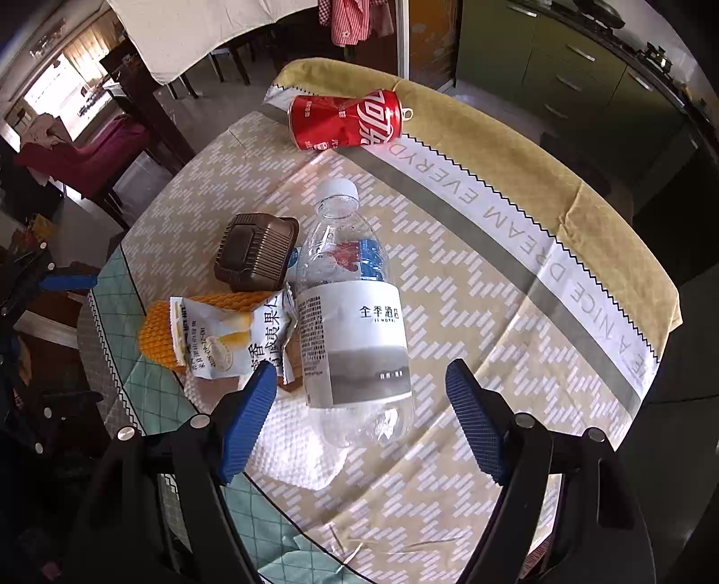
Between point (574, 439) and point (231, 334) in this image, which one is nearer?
point (574, 439)

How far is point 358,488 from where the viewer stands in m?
0.169

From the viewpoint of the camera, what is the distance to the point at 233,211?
25.4 centimetres

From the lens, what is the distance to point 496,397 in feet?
0.271

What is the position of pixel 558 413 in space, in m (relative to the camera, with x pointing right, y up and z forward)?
(0.163, -0.095, 0.167)

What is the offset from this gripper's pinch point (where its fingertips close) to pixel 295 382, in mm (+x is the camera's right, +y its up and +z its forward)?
(-38, -13, 25)

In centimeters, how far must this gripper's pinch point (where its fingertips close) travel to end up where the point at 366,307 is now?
3.3

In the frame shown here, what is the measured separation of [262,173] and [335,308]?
0.681 ft

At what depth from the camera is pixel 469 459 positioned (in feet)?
0.549

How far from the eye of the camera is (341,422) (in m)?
0.130

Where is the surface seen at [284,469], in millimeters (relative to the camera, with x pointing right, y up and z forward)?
(-43, -101, 135)

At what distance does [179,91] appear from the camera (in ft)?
5.618

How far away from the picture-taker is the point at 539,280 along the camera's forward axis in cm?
20.0

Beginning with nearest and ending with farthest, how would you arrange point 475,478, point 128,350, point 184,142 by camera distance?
point 475,478
point 128,350
point 184,142

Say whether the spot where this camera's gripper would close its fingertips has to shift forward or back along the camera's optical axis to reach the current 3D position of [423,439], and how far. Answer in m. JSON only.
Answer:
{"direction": "forward", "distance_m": 0.047}

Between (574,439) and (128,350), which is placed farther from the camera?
(128,350)

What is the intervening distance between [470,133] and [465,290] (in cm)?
17.6

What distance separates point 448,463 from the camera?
0.169m

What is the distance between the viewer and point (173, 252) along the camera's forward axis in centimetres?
25.0

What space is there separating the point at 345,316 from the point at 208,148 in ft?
1.072

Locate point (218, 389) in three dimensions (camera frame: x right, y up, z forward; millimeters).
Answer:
(-88, -58, 152)

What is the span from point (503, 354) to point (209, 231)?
0.293 metres

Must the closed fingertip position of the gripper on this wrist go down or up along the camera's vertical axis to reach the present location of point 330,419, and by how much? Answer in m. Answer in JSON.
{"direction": "down", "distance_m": 0.026}

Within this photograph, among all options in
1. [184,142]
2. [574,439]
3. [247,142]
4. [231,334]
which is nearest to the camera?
[574,439]

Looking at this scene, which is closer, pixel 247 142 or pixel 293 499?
pixel 293 499

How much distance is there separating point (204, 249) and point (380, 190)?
18.1cm

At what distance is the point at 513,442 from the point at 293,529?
20.1cm
